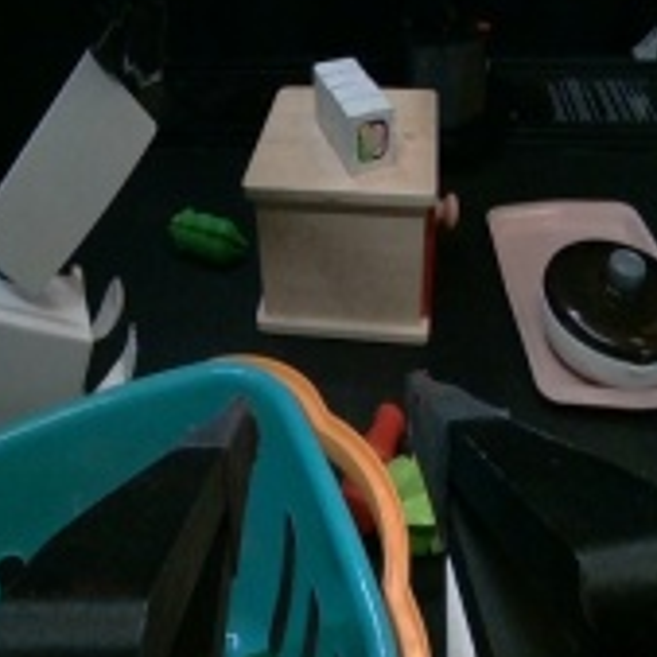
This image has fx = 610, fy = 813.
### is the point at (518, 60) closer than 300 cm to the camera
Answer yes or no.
Yes.

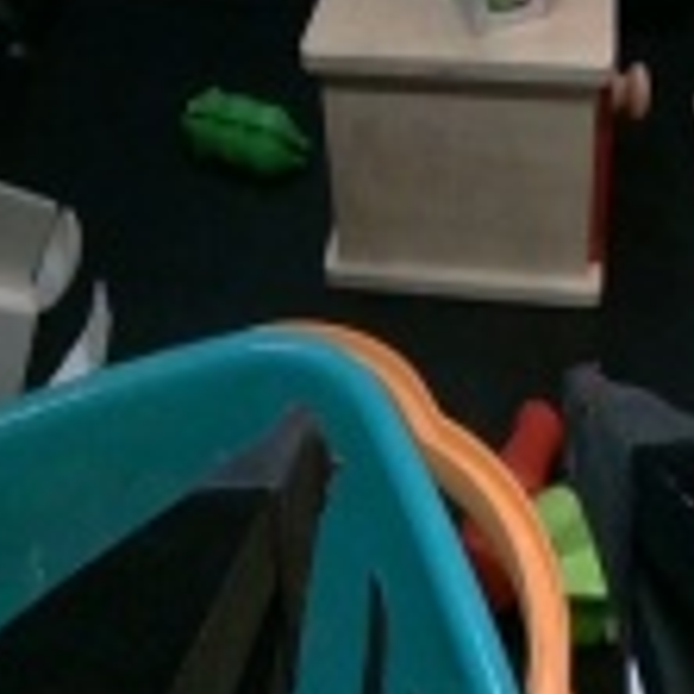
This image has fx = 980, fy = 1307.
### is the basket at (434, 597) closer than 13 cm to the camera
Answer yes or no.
No.

